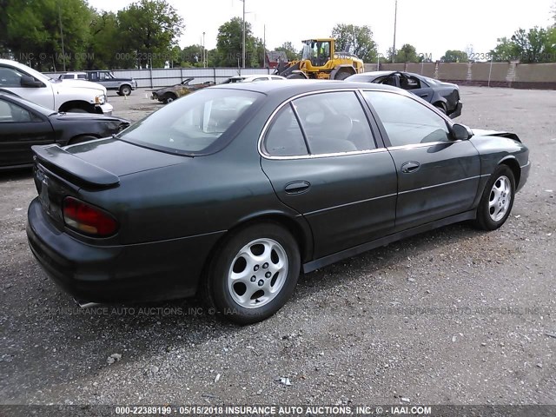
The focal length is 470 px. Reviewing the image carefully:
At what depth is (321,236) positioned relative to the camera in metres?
3.32

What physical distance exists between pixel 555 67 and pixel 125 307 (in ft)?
142

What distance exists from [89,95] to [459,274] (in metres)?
8.69

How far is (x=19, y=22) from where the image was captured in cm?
5119

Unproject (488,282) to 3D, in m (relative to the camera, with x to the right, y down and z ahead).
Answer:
(1.70, 0.60, 3.78)

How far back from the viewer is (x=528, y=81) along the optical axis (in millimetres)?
38938

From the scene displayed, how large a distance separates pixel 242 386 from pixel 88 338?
110 centimetres

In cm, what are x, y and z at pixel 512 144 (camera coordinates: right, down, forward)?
(246, -67, 489)

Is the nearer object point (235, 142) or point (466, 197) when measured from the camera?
point (235, 142)

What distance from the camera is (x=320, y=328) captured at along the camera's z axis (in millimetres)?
3115

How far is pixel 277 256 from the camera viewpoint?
10.5ft

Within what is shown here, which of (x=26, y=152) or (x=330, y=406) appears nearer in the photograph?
(x=330, y=406)

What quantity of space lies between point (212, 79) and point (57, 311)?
131 ft

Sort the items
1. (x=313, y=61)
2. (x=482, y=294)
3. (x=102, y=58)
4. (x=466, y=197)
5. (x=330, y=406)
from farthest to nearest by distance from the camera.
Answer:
1. (x=102, y=58)
2. (x=313, y=61)
3. (x=466, y=197)
4. (x=482, y=294)
5. (x=330, y=406)

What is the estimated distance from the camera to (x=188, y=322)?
10.4ft

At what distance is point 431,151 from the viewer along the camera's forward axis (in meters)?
4.02

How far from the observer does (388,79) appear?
12.4m

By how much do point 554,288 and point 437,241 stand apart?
118 centimetres

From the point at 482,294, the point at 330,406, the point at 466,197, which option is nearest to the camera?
the point at 330,406

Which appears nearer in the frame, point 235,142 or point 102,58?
point 235,142

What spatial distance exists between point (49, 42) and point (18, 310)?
60148mm

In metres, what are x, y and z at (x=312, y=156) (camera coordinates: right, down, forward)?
(0.24, -0.37, 3.30)

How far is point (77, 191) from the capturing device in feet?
8.63
